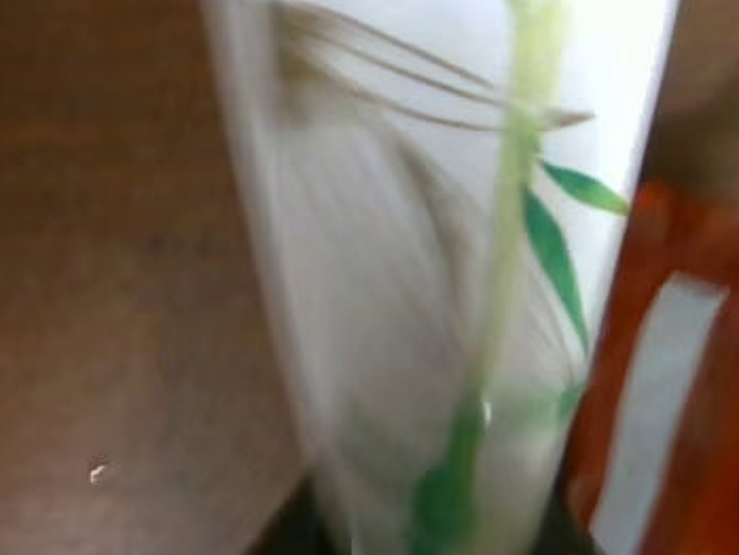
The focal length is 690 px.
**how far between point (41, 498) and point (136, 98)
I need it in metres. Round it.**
0.09

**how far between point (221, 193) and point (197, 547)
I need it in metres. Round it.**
0.07

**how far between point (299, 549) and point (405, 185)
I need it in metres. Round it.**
0.07

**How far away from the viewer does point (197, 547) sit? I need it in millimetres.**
149

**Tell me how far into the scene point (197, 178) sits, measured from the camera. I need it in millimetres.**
133

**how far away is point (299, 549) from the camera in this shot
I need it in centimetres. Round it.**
7

